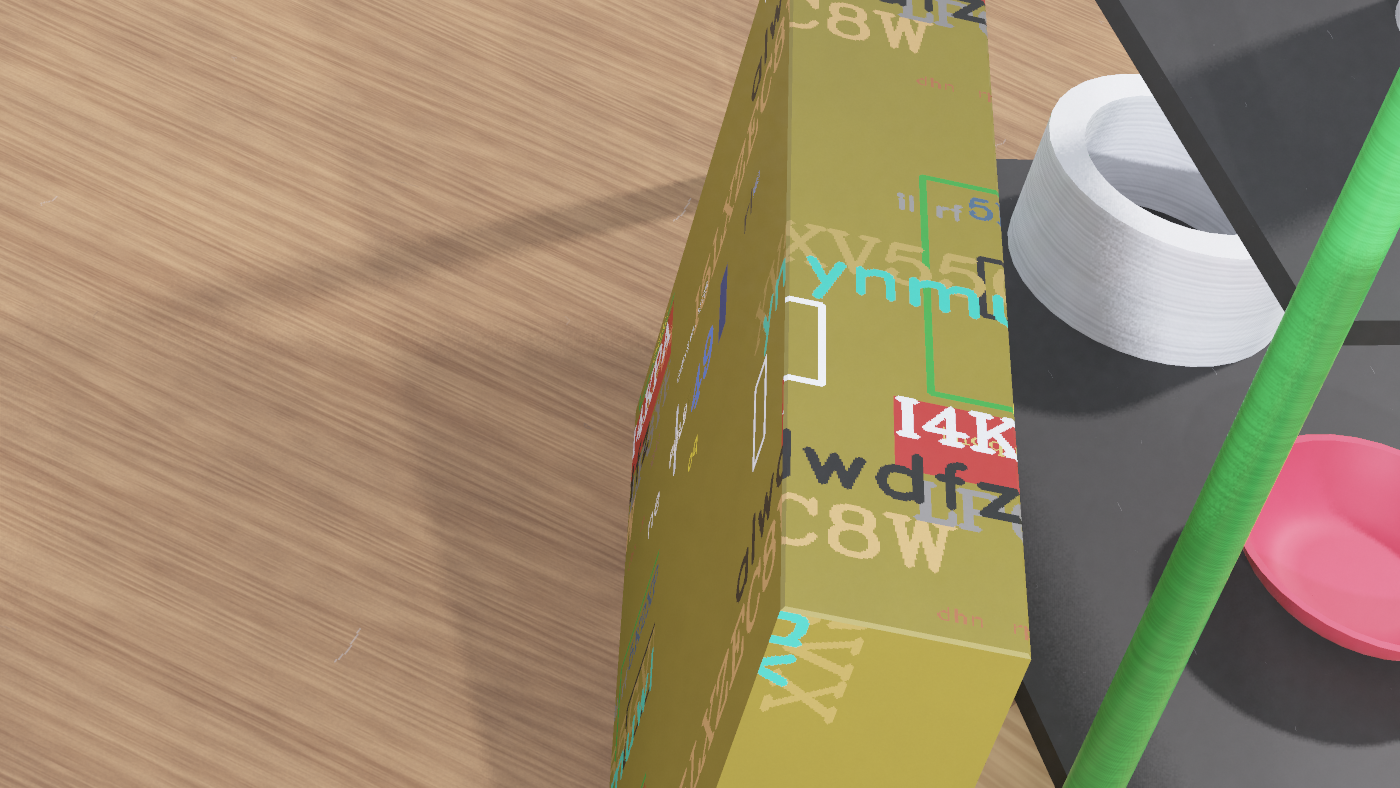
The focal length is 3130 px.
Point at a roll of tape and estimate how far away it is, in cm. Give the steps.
Pixel: (1127, 249)
Edges: (1048, 122), (1196, 366)
Size in the image = √((1196 - 1048)² + (366 - 122)²) = 285 px
Physical size ≈ 9.7 cm
Distance from the camera = focal length · physical size / size in the image = 3130 · 9.7 / 285 = 106.5 cm
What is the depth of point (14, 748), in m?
0.83
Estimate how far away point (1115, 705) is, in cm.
86.2
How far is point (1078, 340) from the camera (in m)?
1.06
